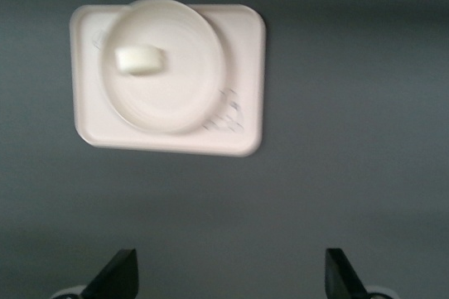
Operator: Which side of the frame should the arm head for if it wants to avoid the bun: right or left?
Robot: right
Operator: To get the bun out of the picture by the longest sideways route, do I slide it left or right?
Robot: right
